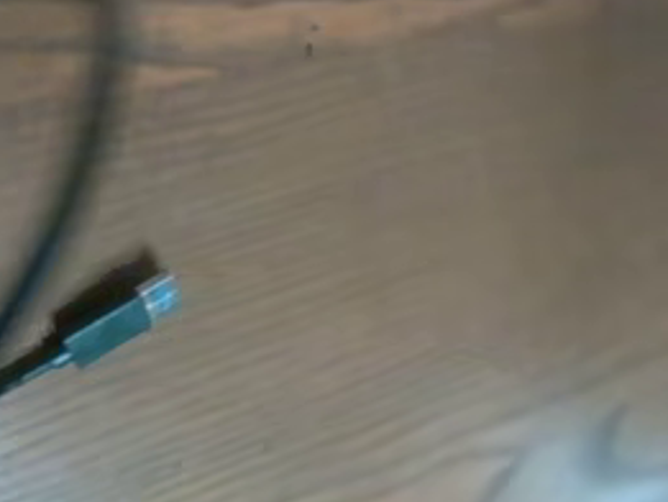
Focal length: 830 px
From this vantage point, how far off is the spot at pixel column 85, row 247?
Approximately 0.249 m.
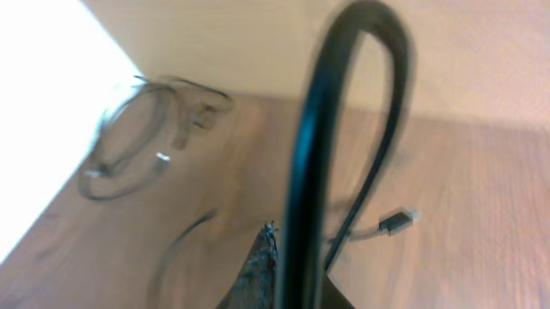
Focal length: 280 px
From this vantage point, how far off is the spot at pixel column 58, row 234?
Approximately 0.461 m.
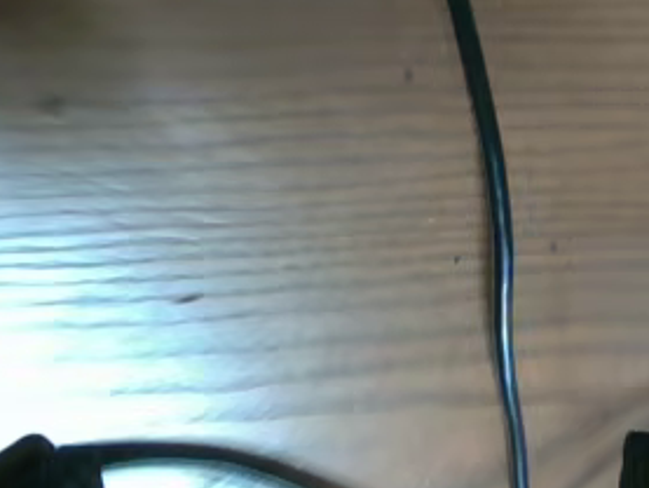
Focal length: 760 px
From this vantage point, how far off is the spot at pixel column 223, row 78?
Approximately 0.153 m.
